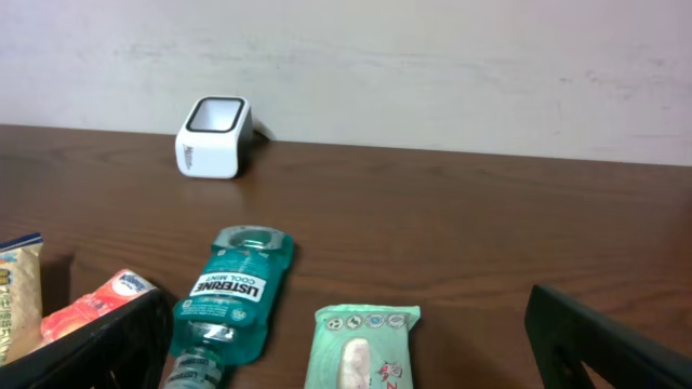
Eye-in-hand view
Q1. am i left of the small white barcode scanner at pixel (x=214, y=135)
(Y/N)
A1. N

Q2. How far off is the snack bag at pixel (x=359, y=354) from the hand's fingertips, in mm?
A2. Around 154 mm

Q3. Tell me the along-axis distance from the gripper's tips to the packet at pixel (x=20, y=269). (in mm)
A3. Around 158 mm

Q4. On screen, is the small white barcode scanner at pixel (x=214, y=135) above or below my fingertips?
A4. Above

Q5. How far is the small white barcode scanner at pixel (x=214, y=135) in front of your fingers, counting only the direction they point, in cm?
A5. Around 39.2 cm

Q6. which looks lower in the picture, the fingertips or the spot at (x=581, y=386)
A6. The spot at (x=581, y=386)

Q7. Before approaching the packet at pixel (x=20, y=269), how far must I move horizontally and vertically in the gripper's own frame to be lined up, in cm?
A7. Left: 26.5 cm, down: 10.4 cm

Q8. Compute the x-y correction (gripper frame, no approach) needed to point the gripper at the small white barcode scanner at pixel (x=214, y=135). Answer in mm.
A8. Left: 177 mm, down: 55 mm

